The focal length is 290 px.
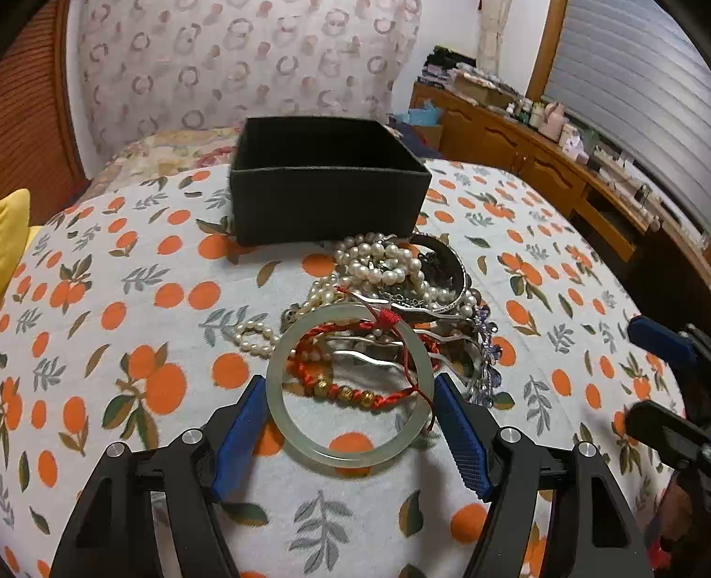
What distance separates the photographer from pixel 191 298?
15.0cm

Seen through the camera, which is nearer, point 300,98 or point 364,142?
point 364,142

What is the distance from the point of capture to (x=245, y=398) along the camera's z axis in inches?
3.64

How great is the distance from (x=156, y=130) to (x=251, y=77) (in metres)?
0.73

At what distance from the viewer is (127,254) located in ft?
0.54

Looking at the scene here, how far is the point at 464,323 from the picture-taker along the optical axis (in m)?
0.15

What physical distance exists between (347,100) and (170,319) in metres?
2.13

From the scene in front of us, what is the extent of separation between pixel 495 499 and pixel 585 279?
297mm

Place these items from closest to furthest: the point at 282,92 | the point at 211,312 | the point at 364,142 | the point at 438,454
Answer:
the point at 438,454 → the point at 211,312 → the point at 364,142 → the point at 282,92

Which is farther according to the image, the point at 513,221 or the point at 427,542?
the point at 513,221

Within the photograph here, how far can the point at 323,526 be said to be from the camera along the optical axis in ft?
0.28

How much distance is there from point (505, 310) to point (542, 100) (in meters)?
2.05

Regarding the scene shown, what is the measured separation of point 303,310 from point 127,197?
24.2cm

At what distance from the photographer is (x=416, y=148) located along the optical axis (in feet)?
3.77

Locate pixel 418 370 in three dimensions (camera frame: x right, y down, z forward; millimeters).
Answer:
(27, 34, 116)

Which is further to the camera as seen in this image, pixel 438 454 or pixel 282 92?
pixel 282 92

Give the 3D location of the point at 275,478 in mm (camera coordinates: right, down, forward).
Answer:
(-33, 79, 98)

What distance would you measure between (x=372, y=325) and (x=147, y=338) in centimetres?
12.4

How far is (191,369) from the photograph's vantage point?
123 mm

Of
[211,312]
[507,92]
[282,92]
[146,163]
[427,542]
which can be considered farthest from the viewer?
[282,92]

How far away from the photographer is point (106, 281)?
0.15m

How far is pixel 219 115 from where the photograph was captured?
59.61 inches

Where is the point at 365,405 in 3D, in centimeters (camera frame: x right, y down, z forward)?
(0.4, 5.3, 12.4)
